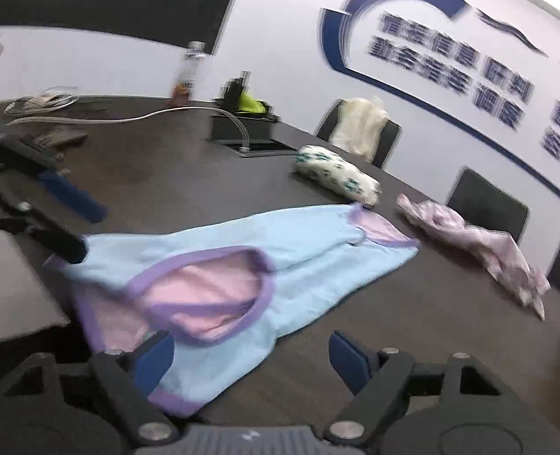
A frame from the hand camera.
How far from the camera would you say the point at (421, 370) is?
Roughly 8.1 cm.
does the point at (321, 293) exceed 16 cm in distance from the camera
Yes.
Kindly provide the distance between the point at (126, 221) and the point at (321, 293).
Roughly 20.1 cm.
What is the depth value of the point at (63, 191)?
Roughly 20.0 cm.
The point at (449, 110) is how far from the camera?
Roughly 230.3 cm.
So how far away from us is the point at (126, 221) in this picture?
Roughly 29.6 cm.
